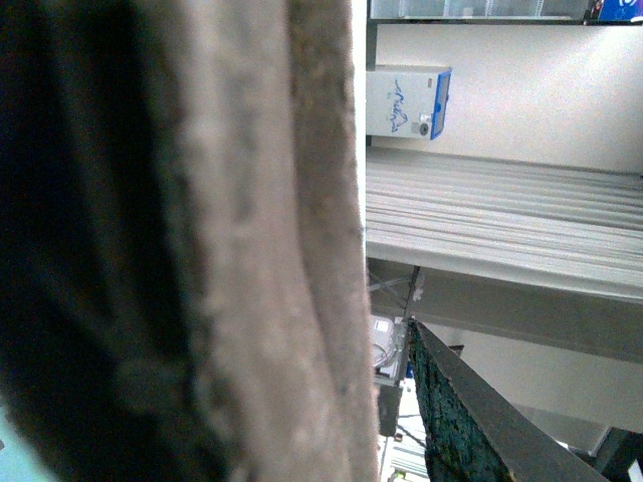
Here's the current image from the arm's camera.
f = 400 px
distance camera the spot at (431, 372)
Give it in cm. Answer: It's about 8.4 cm away.
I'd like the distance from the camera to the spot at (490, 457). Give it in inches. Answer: Roughly 2.5 in.
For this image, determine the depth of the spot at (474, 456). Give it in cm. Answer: Roughly 6.8 cm.
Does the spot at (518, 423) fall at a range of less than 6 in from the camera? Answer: Yes.
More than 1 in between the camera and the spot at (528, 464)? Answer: Yes.
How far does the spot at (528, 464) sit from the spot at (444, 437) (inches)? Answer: I get 0.8 in.
